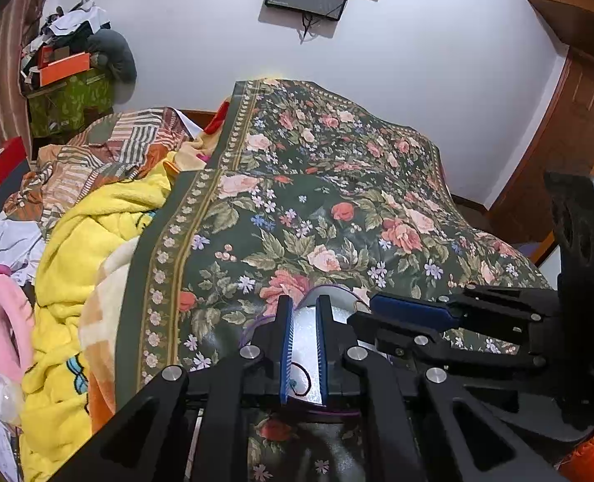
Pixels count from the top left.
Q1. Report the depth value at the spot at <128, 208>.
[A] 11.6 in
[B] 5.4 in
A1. [A] 11.6 in

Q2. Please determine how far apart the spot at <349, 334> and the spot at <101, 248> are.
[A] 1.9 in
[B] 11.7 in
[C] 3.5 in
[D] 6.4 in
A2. [B] 11.7 in

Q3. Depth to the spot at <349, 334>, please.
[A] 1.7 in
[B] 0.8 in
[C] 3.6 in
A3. [C] 3.6 in

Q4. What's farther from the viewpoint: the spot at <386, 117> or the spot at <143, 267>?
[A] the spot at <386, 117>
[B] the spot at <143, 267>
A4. [A] the spot at <386, 117>

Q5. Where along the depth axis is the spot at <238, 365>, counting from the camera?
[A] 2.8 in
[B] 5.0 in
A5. [A] 2.8 in

